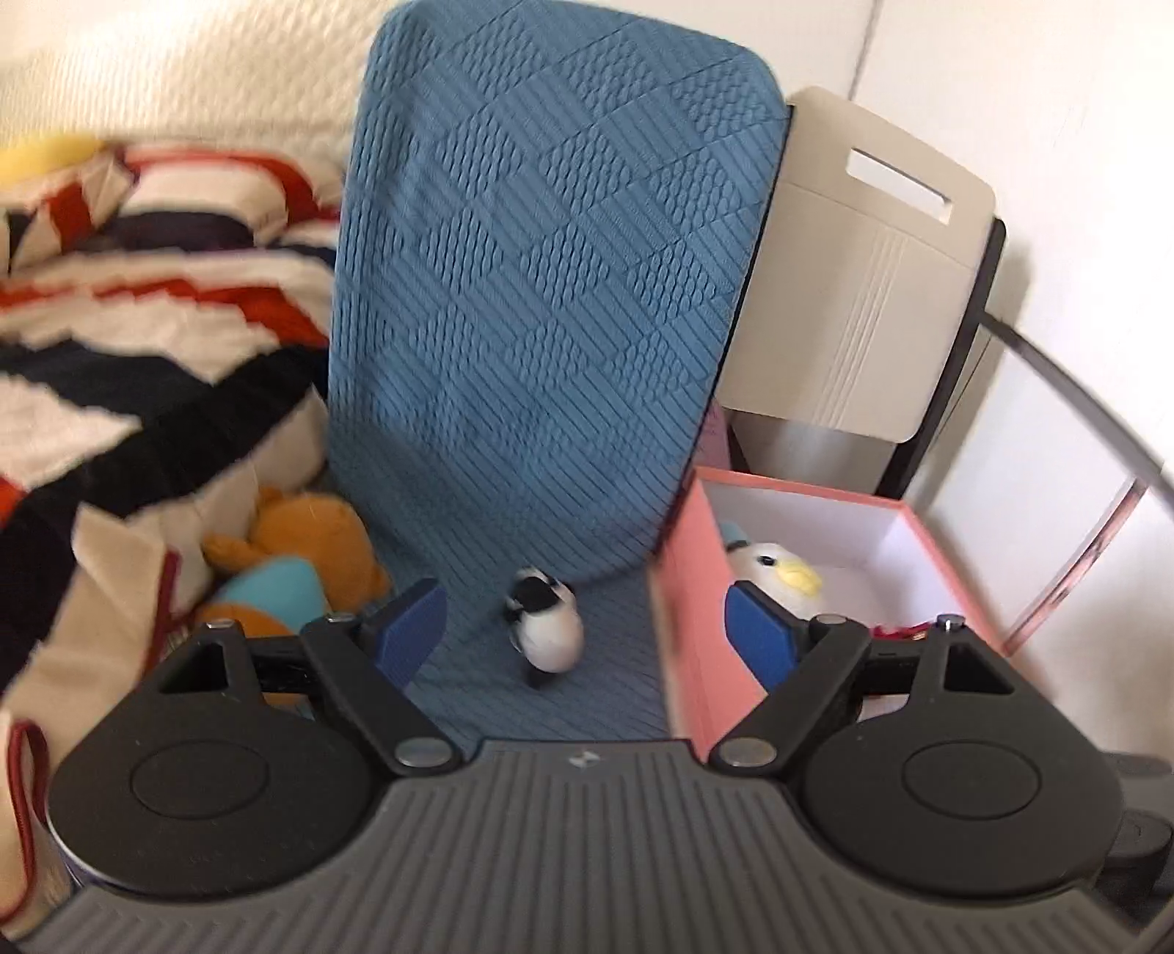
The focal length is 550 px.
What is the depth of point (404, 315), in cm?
47.1
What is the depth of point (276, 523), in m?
0.410
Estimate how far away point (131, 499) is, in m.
0.285
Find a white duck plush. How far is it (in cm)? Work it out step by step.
Position in the image: (544, 621)
Endpoints: (530, 567), (557, 674)
Size in pixels = √((557 - 530)² + (674 - 567)²) = 110 px
Actual size ≈ 9.7 cm
Distance = focal length × actual size / size in pixels = 550 × 9.7 / 110 = 48.5 cm
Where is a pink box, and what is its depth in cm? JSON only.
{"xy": [882, 568], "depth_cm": 67.1}
